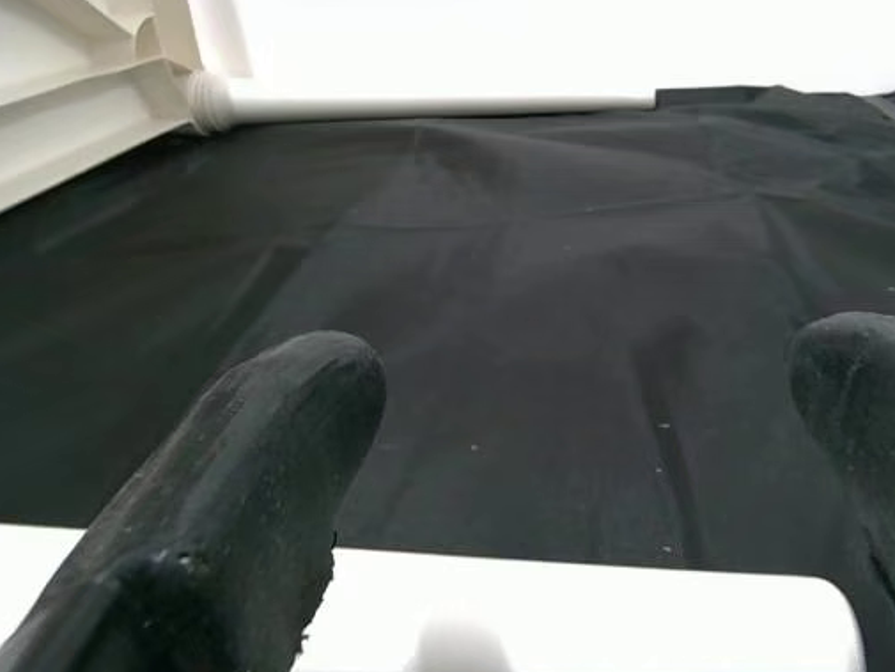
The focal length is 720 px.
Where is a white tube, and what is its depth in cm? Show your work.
Position in the image: (222, 101)
Opposite edges: (190, 102), (653, 102)
Size in the image = 653 − 190 = 463 px
Actual size ≈ 38.5 cm
Depth = focal length × actual size / size in the image = 720 × 38.5 / 463 = 59.9 cm
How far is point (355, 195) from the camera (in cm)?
38.9
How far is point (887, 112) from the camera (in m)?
0.52
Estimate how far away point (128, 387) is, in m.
0.22
